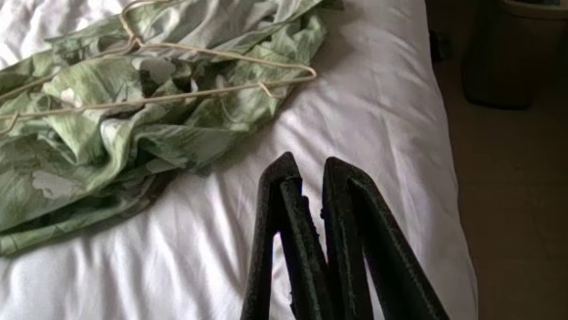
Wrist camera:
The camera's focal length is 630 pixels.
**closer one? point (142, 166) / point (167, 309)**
point (167, 309)

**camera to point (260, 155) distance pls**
68.4 cm

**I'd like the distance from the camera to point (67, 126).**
65.7 cm

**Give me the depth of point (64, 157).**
63.7 cm

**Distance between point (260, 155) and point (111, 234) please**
17.8 cm

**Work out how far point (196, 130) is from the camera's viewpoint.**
65.5 cm

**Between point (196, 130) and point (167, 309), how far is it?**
19.1 cm

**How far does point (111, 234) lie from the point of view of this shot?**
61.3 cm

